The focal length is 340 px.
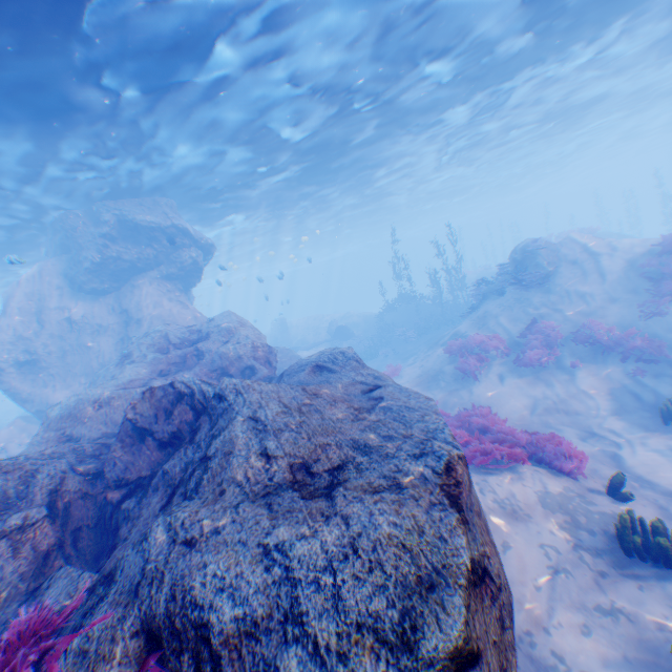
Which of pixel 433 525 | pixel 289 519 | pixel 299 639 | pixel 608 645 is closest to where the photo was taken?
pixel 299 639

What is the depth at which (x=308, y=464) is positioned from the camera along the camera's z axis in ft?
13.3

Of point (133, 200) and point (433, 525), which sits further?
point (133, 200)

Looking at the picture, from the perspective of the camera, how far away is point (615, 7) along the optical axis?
13.5 meters

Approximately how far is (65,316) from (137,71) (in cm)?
1265

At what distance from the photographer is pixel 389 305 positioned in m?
30.7

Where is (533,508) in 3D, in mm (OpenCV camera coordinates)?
(3640, 3177, 6180)

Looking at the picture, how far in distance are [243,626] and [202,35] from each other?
505 inches

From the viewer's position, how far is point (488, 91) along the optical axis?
1755 cm

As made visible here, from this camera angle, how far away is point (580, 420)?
34.1 ft

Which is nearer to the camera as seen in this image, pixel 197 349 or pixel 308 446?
pixel 308 446

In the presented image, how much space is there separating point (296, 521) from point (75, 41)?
12.2 m

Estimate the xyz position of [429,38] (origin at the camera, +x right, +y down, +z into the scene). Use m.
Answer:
(3.38, -10.71, 12.09)

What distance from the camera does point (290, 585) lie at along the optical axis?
2.53 meters

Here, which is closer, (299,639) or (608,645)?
(299,639)

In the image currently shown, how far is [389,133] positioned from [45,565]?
71.6 feet

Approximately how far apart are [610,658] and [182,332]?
556 inches

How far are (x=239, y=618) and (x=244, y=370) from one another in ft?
29.9

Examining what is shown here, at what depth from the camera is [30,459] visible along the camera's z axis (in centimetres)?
565

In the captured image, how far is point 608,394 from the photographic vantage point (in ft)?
36.0

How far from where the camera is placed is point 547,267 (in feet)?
53.7

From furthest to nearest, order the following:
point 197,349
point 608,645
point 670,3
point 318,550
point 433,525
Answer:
point 670,3
point 197,349
point 608,645
point 433,525
point 318,550

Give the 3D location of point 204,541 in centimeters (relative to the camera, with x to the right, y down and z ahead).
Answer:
(-123, 191, 312)
